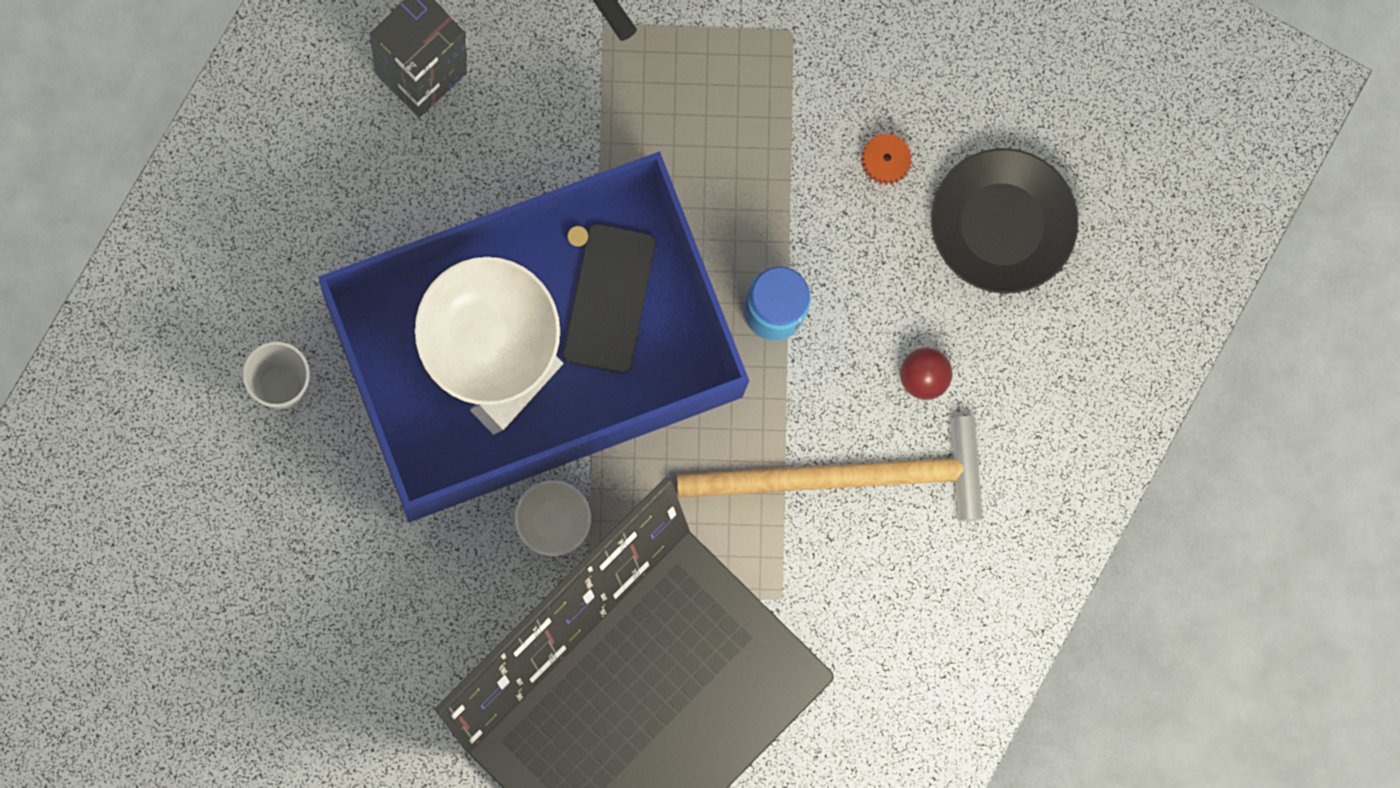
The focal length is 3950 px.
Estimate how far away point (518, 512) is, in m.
4.157
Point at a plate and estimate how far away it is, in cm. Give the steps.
Position in the image: (1004, 220)
Opposite edges: (931, 221), (1078, 221)
Apparent span = 1078 - 931 = 147 px
Real span ≈ 15.9 cm
Distance from the camera = focal length × real span / apparent span = 3950 × 15.9 / 147 = 427.2 cm
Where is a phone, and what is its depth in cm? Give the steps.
Position in the image: (609, 298)
Opposite edges: (595, 368), (623, 228)
Apparent span = √((623 - 595)² + (368 - 228)²) = 143 px
Real span ≈ 15.5 cm
Distance from the camera = focal length × real span / apparent span = 3950 × 15.5 / 143 = 428.1 cm
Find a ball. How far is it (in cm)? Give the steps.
Position in the image: (926, 373)
Opposite edges: (899, 373), (952, 373)
Apparent span = 952 - 899 = 53 px
Real span ≈ 5.6 cm
Distance from the camera = focal length × real span / apparent span = 3950 × 5.6 / 53 = 417.4 cm
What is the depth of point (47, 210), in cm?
510.0
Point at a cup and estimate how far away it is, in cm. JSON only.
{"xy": [276, 375], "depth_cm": 419.3}
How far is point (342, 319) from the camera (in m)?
4.205
